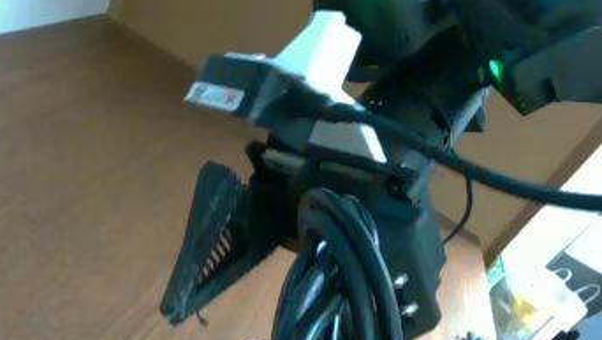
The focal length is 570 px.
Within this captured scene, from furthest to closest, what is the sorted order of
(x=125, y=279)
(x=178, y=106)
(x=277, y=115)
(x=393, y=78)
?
(x=178, y=106) > (x=125, y=279) > (x=393, y=78) > (x=277, y=115)

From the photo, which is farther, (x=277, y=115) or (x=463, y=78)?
(x=463, y=78)

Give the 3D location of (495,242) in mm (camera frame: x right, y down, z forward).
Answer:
(352, 131, 1037)

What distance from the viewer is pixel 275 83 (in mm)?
218

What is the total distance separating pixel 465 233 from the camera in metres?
1.024

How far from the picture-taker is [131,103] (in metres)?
0.810

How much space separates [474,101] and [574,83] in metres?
0.049

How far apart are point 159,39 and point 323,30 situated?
34.34 inches

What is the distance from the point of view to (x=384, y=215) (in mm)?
229

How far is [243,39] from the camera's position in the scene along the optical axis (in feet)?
3.309

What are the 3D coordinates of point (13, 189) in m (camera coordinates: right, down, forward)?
(-0.280, 0.019, 0.550)

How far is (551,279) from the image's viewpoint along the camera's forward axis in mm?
2374

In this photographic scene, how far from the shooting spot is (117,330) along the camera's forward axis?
1.545ft

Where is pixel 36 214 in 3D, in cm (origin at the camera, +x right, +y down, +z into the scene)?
(-25.1, 4.2, 53.7)

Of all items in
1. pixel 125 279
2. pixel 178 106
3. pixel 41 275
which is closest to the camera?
pixel 41 275

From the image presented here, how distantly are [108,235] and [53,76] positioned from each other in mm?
312

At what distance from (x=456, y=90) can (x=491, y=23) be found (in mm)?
37

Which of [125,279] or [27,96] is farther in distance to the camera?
[27,96]

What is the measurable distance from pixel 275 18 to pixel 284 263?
0.484 m

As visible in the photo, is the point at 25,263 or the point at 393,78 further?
the point at 25,263

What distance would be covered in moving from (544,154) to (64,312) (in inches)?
31.07

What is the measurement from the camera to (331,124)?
9.46 inches

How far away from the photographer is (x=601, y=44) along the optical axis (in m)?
0.274
